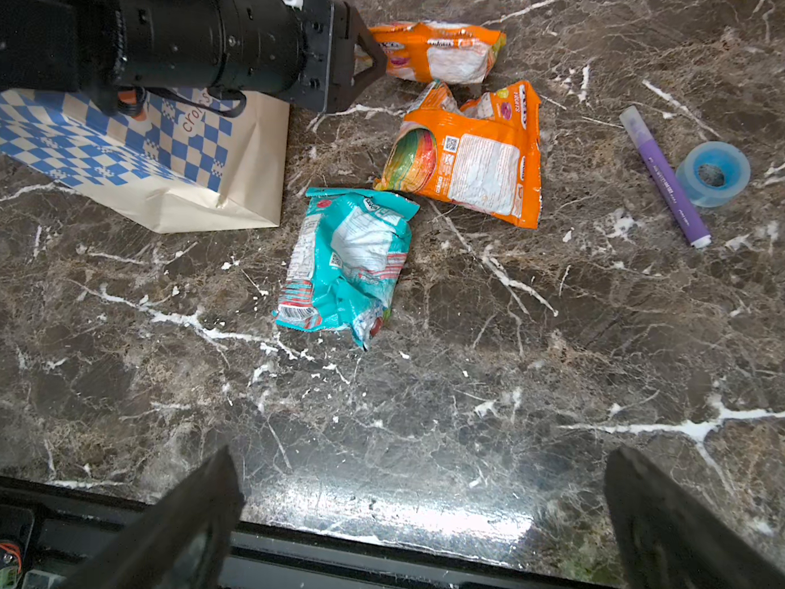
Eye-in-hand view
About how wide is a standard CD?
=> A standard CD is about 12 centimetres across.
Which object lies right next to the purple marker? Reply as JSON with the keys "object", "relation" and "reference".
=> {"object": "blue tape roll", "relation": "next to", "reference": "purple marker"}
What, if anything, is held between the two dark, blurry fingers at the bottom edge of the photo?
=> Nothing is held between them.
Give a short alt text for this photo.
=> Robot arm above snack packets on a marbled surface
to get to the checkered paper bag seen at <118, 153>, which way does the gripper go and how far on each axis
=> 22 cm left, 3 cm up and 21 cm forward to get there.
